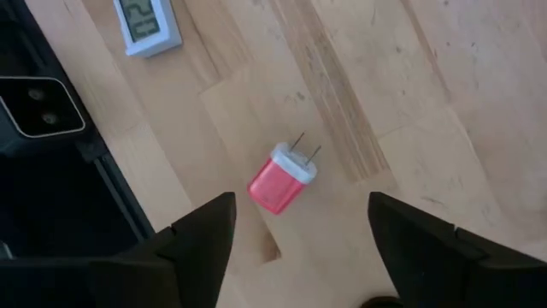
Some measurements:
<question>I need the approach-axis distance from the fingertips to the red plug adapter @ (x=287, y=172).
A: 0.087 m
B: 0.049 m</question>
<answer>B</answer>
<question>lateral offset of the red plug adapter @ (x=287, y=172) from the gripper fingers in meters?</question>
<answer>Left 0.004 m.</answer>
